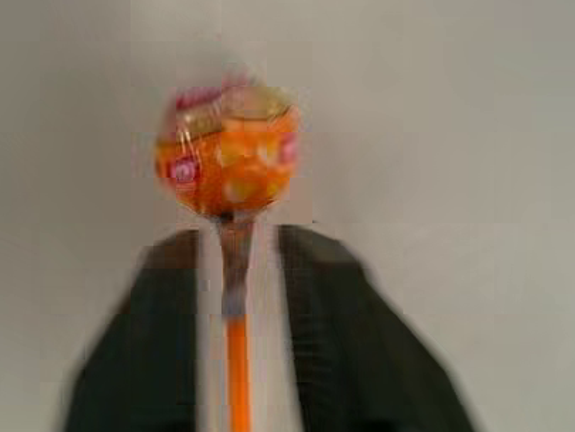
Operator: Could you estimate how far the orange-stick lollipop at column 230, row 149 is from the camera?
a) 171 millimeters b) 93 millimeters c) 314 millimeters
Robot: b
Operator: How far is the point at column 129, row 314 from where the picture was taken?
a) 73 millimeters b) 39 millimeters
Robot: a
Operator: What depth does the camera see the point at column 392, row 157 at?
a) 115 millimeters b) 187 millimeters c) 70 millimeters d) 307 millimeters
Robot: a
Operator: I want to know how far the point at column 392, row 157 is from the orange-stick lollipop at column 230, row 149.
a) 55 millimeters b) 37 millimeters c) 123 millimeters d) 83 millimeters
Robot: b
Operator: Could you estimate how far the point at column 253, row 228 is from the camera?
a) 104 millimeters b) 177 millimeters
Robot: a
